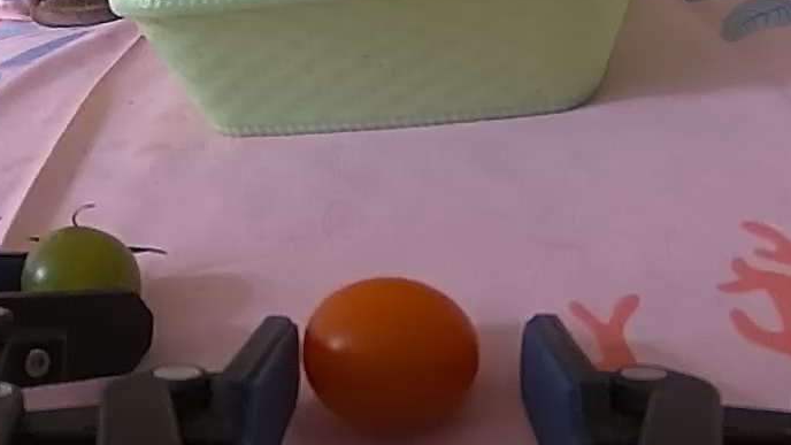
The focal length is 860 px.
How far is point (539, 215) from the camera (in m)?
0.21
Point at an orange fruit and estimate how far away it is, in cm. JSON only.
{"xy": [390, 352], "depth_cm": 13.0}
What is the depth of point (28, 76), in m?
0.35
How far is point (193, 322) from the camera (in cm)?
19.0
